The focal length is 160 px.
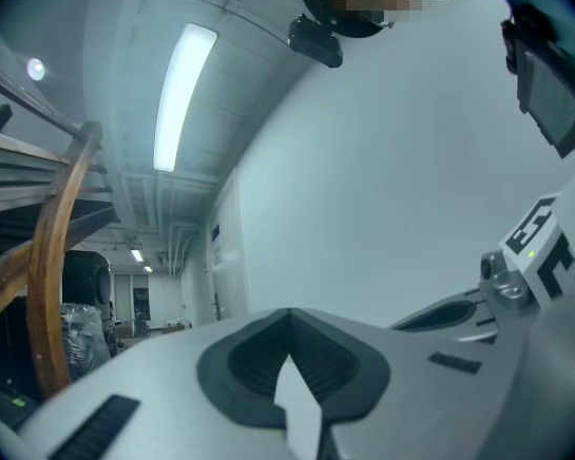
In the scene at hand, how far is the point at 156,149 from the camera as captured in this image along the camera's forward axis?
87.2 centimetres

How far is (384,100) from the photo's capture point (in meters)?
0.359

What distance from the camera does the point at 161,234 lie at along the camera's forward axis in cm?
221.1

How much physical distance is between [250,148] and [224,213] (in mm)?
587

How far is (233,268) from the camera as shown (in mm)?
1062

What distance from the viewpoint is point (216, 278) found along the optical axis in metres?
1.410

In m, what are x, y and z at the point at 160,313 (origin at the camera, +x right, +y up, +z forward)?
(-2.992, -1.982, 2.900)

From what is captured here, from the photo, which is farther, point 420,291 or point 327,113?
point 327,113

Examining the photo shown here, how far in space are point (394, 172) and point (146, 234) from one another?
3.106m

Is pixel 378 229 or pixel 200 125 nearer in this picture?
pixel 378 229

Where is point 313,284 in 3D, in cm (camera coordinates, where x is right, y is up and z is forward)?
(9.1, -18.7, 52.6)

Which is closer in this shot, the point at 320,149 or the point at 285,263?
the point at 320,149

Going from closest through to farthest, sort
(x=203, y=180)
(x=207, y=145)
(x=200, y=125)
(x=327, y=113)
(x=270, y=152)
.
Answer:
(x=327, y=113)
(x=270, y=152)
(x=200, y=125)
(x=207, y=145)
(x=203, y=180)

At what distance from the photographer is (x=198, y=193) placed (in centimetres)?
170.8

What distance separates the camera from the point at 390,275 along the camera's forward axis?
0.342 metres

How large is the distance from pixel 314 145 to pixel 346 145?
144 mm

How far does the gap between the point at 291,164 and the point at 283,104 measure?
0.426m

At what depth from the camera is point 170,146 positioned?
0.895 metres

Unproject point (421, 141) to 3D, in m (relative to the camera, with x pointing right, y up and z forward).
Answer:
(0.332, 0.220, 0.296)

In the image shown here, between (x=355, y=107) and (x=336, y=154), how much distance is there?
0.184 meters

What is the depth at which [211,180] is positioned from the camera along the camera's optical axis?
4.673ft

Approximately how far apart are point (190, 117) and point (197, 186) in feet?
2.217

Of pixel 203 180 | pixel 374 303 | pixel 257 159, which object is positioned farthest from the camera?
pixel 203 180
